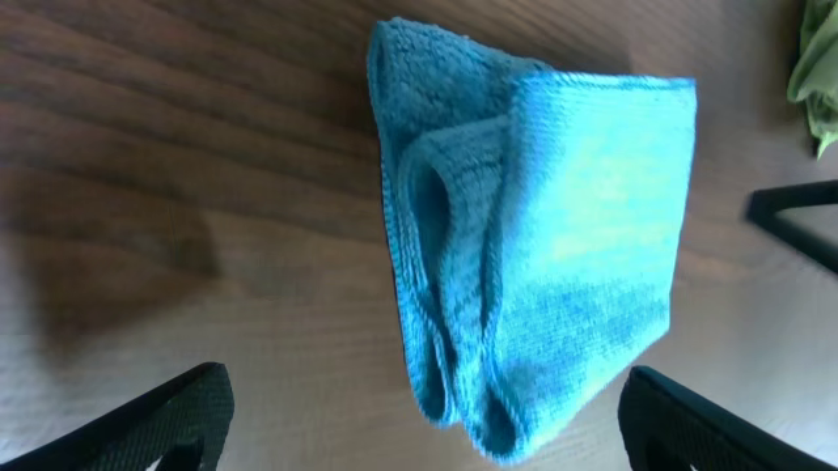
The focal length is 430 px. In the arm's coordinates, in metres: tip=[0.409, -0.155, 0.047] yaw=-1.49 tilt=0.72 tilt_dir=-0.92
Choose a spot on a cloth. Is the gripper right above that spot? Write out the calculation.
Cloth: at (537, 156)
Spot straight below the gripper: (317, 324)
Gap right in the image ≈ 0.055 m
Gap up in the image ≈ 0.055 m
Image right, in the arm's axes = (cos(yaw), sin(yaw)) = (cos(-1.49), sin(-1.49)) = (0.081, -0.997)
Image up, in the arm's axes = (-sin(yaw), cos(yaw)) = (0.997, 0.081)
Move = gap right × image right + gap up × image up = 0.055 × (0.081, -0.997) + 0.055 × (0.997, 0.081) = (0.059, -0.050) m
New position = tip + move = (0.409, -0.155) + (0.059, -0.050) = (0.468, -0.205) m
Distance to move = √(0.059² + (-0.050)²) = 0.077 m
Lined up (within 0.02 m)? 0.077 ≥ 0.02, so no
